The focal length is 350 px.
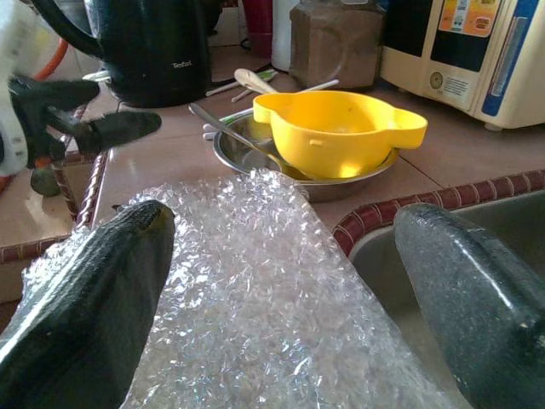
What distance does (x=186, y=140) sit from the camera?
390mm

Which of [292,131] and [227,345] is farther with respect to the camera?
[292,131]

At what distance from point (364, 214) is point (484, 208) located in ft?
0.376

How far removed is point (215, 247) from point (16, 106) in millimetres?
176

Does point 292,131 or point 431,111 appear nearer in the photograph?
point 292,131

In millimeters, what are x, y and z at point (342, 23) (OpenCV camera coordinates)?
(96, -232, 444)

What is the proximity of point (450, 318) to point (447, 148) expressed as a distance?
32.3 cm

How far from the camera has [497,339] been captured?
2.38 inches

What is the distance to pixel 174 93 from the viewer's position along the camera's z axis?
0.477m

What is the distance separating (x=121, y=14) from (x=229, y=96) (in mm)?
172

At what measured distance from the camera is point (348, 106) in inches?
12.92

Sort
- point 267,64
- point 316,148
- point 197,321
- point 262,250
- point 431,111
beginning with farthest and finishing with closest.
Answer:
point 267,64, point 431,111, point 316,148, point 262,250, point 197,321

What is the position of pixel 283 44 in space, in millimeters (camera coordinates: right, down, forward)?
(24, -271, 591)

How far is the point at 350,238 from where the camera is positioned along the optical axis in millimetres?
259

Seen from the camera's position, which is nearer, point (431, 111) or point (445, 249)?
point (445, 249)

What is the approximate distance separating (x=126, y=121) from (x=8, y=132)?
8.6 cm

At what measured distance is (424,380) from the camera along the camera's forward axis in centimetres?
12.3

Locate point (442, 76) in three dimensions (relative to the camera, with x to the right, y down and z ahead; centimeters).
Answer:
(20.0, -14.4, 39.0)

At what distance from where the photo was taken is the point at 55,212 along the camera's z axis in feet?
1.549

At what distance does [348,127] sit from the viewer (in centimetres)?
33.7

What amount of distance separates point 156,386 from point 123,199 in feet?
0.648

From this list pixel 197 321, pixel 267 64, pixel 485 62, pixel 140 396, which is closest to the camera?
pixel 140 396

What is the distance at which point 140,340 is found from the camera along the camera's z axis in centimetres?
7.5
